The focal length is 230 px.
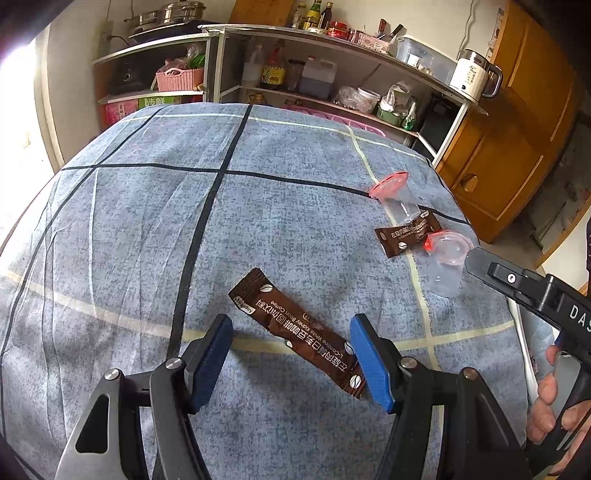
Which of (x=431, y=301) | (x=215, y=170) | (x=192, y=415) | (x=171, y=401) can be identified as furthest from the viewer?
(x=215, y=170)

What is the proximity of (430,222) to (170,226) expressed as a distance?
9.49 inches

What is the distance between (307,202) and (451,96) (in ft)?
3.306

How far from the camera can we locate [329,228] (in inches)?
7.08

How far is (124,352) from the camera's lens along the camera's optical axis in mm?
94

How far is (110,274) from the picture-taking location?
0.117 m

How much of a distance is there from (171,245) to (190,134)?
0.612ft

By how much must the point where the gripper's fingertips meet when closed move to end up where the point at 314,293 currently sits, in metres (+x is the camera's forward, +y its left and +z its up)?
(0.013, -0.014, 0.012)

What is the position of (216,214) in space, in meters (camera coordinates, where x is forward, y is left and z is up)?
(0.166, 0.059, 0.034)

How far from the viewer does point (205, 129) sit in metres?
0.254

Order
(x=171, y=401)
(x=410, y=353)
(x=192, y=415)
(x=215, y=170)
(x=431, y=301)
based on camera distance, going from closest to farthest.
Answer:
1. (x=171, y=401)
2. (x=192, y=415)
3. (x=410, y=353)
4. (x=431, y=301)
5. (x=215, y=170)

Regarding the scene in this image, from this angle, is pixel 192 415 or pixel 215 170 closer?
pixel 192 415

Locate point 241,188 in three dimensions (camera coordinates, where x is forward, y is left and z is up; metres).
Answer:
(0.191, 0.046, 0.062)

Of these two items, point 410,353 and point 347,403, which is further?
point 410,353

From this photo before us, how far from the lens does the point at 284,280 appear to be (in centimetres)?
14.5

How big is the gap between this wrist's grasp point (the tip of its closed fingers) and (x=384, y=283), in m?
0.077

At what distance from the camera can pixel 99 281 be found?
111 mm

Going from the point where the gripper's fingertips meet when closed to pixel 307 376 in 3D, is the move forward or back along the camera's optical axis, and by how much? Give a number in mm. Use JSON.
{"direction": "back", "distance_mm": 18}

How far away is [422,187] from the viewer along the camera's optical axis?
0.274m

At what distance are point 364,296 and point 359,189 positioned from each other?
0.128 meters

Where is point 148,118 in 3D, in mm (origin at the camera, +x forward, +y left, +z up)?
(263, 237, 230)

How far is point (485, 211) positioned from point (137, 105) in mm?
2091

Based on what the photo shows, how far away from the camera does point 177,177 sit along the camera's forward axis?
18.4 cm

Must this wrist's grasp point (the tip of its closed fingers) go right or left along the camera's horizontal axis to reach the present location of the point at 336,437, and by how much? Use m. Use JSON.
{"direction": "right", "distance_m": 0.023}

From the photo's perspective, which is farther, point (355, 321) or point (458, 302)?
point (458, 302)

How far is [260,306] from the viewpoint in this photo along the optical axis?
124 mm

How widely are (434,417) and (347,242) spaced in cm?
14.9
